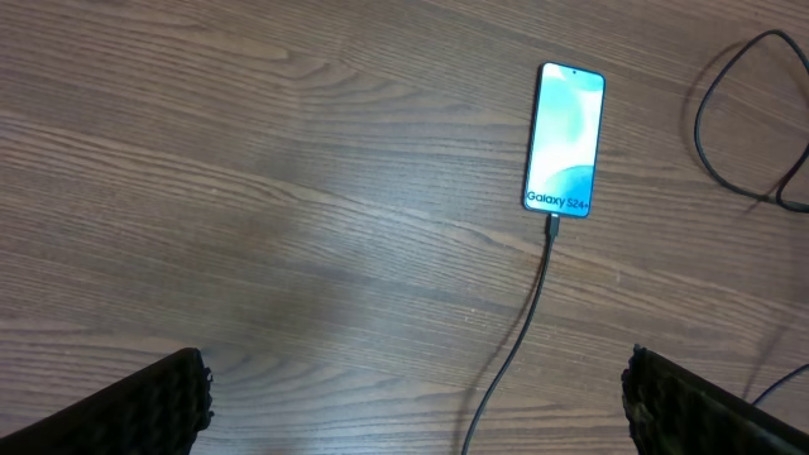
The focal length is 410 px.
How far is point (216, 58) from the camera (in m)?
0.375
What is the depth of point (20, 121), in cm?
34.5
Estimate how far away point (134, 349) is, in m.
0.359
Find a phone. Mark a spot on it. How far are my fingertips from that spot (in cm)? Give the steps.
Where the fingertips would meet: pixel (401, 373), depth ~ 9.5 cm
Phone: pixel (560, 176), depth ~ 42.8 cm
Ahead = object depth - fingertip depth = 42.8 - 9.5 = 33.3 cm
Right of the fingertips ~ 16.3 cm
Down from the fingertips ~ -8.8 cm
Total distance = sqrt(ahead**2 + right**2 + down**2) = sqrt(33.3**2 + 16.3**2 + (-8.8)**2) = 38.1 cm
